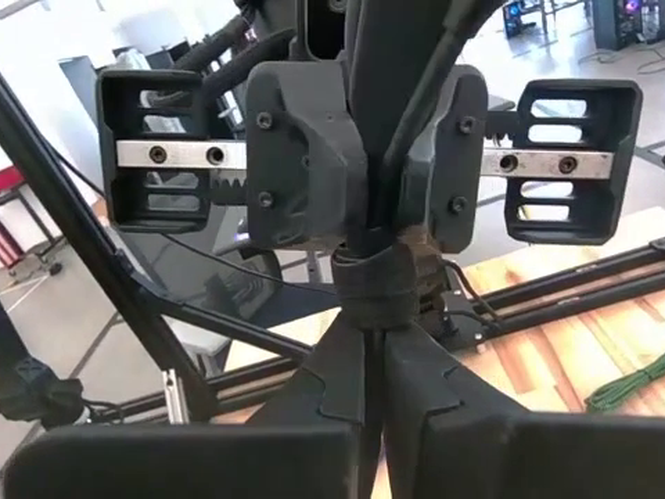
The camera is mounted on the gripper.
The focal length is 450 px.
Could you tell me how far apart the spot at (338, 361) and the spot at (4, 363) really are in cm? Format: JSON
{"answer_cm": 75.2}
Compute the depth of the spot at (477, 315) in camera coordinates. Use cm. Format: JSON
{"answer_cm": 61.4}
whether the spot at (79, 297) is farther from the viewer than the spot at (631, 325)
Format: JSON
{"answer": true}
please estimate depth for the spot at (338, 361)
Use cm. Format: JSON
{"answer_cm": 7.7}
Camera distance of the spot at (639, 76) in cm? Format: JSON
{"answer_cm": 347.2}
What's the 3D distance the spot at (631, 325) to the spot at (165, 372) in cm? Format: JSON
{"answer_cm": 61.0}
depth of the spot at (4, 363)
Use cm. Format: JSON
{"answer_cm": 63.7}
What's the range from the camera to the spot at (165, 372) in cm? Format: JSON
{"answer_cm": 62.7}
